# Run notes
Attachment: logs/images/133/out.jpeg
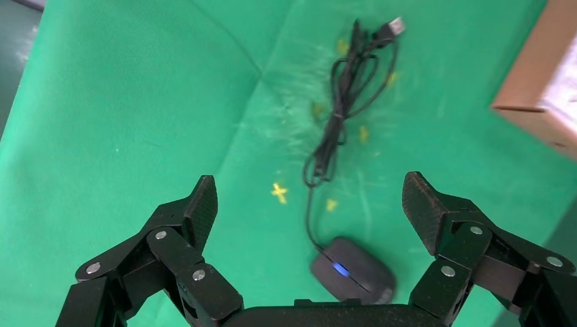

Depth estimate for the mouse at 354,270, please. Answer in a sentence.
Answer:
It's about 32 centimetres away.
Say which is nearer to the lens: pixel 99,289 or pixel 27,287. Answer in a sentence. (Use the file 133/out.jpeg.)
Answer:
Pixel 99,289 is the nearer one.
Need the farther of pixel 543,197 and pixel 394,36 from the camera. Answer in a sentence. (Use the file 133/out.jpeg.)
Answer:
Pixel 543,197 is further.
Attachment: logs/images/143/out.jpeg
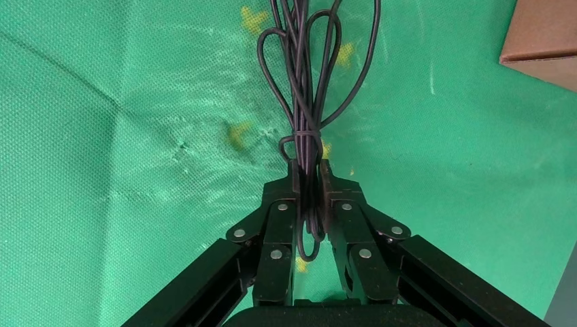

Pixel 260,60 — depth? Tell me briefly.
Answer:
Looks like 15 centimetres.
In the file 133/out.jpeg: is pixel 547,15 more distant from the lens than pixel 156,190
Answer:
Yep
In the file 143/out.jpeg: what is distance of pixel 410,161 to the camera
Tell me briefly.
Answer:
21 centimetres, roughly.
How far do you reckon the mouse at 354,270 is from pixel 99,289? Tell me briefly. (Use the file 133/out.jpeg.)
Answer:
Looks like 28 centimetres.
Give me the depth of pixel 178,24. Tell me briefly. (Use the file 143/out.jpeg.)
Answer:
Approximately 14 centimetres.
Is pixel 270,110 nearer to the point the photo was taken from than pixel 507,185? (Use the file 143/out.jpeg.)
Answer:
Yep
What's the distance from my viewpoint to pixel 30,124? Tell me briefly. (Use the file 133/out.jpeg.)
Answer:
Somewhere near 22 centimetres.
